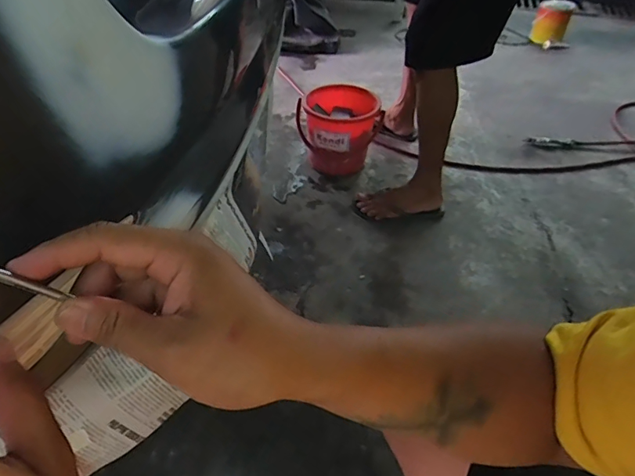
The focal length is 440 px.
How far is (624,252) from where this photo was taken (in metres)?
1.271

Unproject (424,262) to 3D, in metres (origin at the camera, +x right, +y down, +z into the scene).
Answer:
(0.282, 0.066, 1.203)

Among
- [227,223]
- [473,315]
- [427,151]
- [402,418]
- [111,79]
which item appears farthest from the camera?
[427,151]

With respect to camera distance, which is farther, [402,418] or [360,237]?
[360,237]

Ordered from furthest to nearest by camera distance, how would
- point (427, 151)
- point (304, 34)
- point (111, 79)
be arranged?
point (304, 34), point (427, 151), point (111, 79)

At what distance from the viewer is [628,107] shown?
6.512 feet

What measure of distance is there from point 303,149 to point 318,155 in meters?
0.112

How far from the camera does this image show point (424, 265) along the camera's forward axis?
1197 millimetres

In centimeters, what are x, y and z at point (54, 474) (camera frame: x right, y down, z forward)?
(-11.6, 10.5, 18.5)

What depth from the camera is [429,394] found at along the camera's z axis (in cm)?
28.2

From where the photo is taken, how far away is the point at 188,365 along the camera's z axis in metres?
0.205

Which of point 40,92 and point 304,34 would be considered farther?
point 304,34

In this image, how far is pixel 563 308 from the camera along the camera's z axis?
3.632 ft

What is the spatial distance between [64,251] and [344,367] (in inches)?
6.20

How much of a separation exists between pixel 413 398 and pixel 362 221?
1.057 meters

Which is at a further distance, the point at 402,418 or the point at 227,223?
the point at 227,223

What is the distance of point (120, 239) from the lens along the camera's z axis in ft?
0.675

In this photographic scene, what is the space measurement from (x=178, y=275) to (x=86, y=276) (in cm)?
5.8

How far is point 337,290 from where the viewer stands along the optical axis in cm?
114.8

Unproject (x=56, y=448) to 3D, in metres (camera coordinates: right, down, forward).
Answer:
(-0.120, 0.098, 0.194)

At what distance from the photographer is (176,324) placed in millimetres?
210

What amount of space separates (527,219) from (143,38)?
4.311 ft

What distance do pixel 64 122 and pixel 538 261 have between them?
4.125ft
